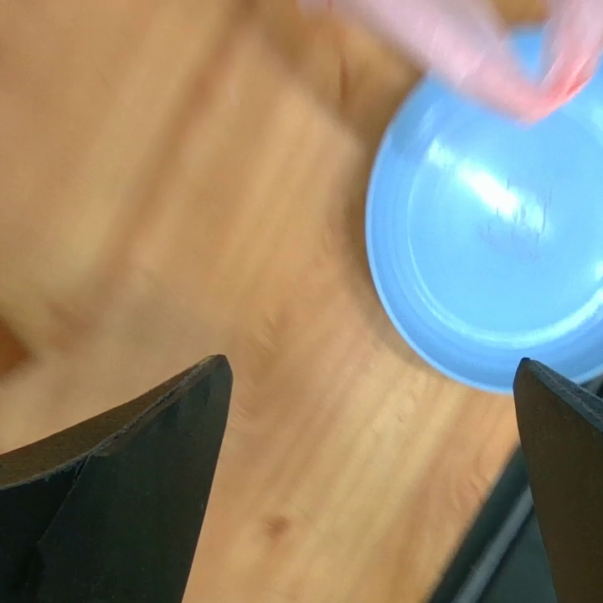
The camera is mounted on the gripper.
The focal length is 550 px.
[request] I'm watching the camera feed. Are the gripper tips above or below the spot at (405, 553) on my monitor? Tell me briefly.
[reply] In the camera image, the gripper tips are above the spot at (405, 553).
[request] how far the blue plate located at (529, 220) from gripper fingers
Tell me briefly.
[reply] Something like 21.2 cm.
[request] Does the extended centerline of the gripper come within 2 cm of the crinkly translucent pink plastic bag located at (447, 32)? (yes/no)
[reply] No
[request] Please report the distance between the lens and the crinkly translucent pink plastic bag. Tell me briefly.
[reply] Estimated at 20.6 cm.
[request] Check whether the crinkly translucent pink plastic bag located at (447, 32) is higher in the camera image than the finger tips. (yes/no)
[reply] Yes.
